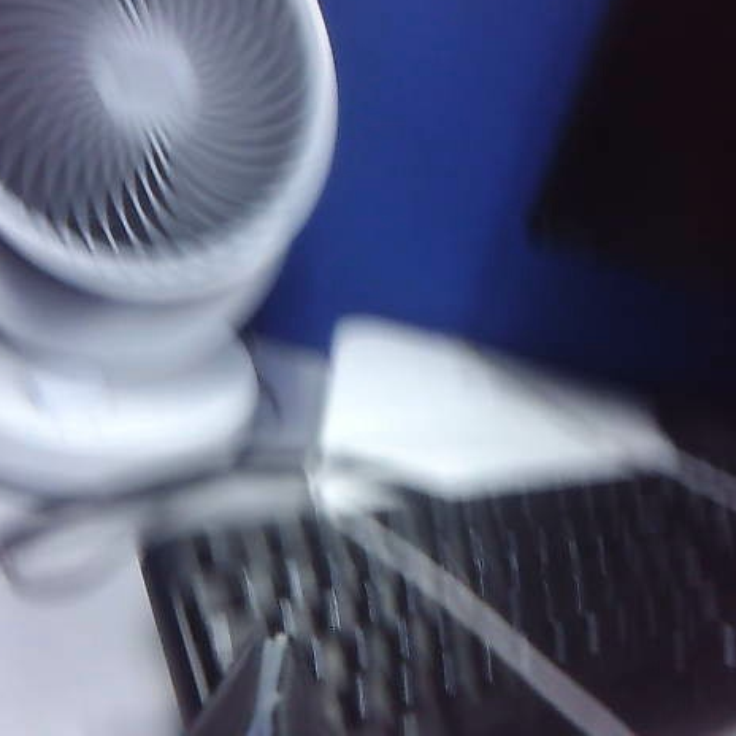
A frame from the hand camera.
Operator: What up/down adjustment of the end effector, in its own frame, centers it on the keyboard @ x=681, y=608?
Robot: Move the gripper 18.9 centimeters down.
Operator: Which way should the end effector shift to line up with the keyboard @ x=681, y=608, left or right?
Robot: Right, as far as I can tell.
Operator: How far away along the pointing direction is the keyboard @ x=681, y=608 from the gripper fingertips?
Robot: 17.8 centimeters in the pointing direction.
